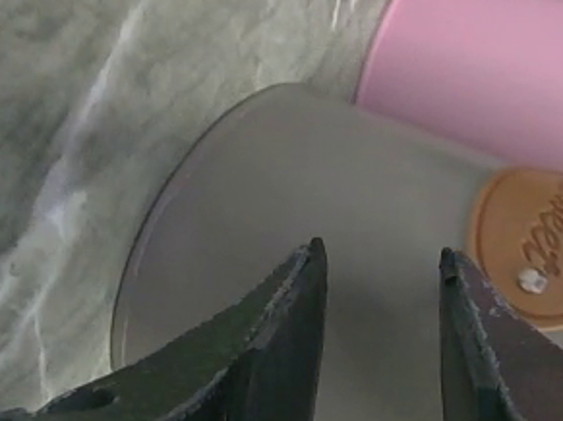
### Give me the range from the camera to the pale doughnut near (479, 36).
not in the image

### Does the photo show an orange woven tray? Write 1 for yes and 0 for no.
0

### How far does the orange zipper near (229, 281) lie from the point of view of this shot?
no orange zipper visible

